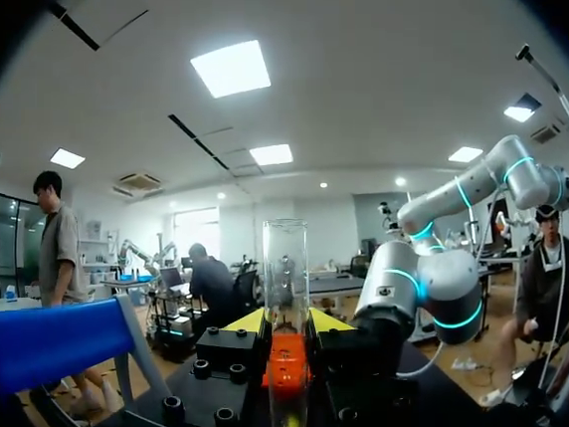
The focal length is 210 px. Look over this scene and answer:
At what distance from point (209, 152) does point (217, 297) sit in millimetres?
2166

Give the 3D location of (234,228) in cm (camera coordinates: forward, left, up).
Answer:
(541.6, 131.1, -38.1)

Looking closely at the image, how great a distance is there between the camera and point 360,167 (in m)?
3.868

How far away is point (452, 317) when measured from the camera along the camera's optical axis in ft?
0.724

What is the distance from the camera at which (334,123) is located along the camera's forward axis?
100.33 inches

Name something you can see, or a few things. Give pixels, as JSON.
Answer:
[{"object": "tube", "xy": [285, 260]}]

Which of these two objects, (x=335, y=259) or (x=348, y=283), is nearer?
(x=348, y=283)

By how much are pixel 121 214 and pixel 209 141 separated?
131.57 inches

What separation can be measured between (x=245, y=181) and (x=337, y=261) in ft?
9.624

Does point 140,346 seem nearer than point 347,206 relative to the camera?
Yes

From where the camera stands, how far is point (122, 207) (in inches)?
161.66

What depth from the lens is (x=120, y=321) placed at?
17.7 cm

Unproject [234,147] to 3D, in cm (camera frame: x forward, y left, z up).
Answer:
(297.3, 73.9, 98.1)

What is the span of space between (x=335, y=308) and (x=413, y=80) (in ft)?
10.748

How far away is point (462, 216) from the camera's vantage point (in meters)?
4.725

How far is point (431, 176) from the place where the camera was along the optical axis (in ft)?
13.306

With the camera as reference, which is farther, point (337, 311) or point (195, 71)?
point (337, 311)

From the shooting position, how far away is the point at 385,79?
166.3cm
